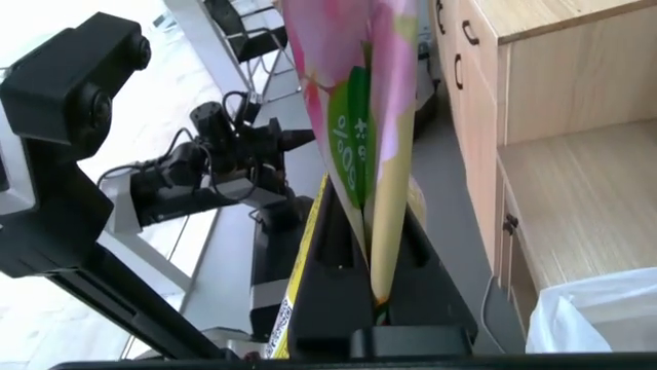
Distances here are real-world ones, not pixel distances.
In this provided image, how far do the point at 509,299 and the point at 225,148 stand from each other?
112.1 centimetres

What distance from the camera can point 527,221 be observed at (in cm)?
63.0

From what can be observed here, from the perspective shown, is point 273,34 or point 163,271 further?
point 273,34

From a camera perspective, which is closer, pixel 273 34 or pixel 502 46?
pixel 502 46

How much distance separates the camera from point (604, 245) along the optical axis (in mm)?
551

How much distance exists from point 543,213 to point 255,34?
9.078 feet

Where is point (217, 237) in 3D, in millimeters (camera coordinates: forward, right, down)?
(2029, -656, 322)

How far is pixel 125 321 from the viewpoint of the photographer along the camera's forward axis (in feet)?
1.042

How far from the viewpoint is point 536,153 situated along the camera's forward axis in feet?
2.376

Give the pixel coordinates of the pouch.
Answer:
[358,113]

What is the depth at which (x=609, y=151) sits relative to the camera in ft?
2.167

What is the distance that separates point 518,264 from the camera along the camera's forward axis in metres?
1.003

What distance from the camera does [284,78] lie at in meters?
3.104

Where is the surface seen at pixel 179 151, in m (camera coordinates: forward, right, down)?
(0.585, -0.256, -0.058)

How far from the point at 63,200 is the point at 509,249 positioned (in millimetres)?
1051

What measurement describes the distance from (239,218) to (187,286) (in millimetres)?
490

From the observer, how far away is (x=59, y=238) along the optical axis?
226mm

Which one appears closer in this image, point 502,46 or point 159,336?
point 159,336
